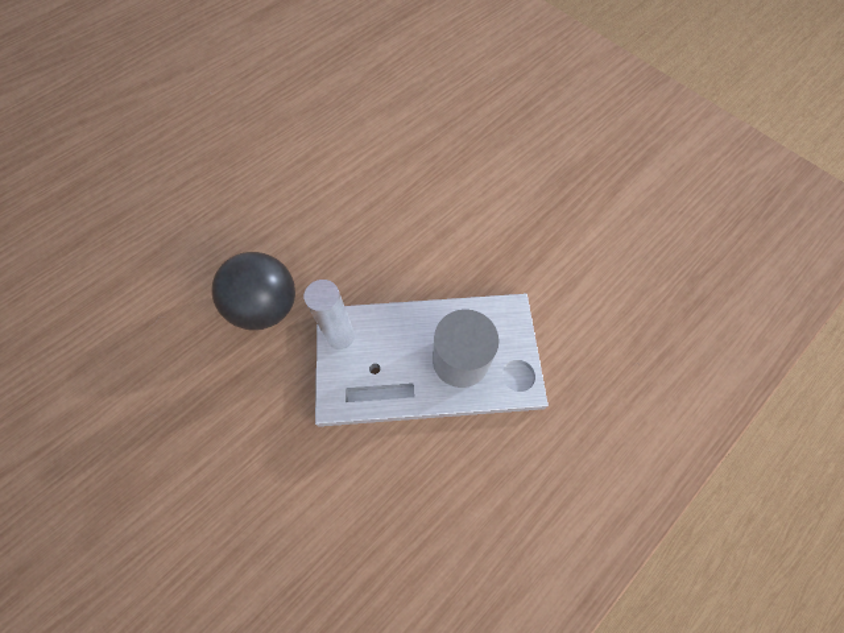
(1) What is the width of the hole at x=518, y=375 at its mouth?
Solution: about 0.023 m
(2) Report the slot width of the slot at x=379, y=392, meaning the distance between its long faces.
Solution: about 0.010 m
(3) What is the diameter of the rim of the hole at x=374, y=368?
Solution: about 0.008 m
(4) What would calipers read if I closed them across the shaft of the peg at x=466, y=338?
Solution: about 0.041 m
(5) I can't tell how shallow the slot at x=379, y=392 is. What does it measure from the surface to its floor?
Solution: about 0.010 m
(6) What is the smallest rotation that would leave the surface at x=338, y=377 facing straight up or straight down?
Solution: about 0°
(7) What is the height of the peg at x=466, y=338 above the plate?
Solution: about 0.043 m
